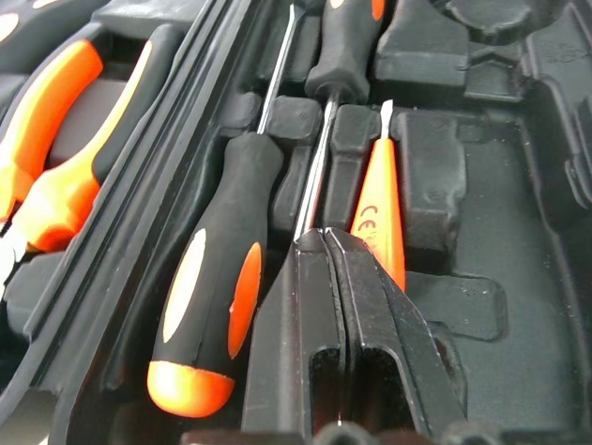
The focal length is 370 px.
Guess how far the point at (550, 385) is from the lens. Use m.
It's roughly 0.103 m from the lens.
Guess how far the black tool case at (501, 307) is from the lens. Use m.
It's roughly 0.113 m from the lens.
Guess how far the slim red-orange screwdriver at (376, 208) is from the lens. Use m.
It's roughly 0.112 m from the lens.
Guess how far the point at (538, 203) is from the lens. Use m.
It's roughly 0.128 m from the lens.
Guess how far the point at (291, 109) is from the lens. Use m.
It's roughly 0.134 m from the lens.
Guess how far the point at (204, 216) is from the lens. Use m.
It's roughly 0.111 m from the lens.
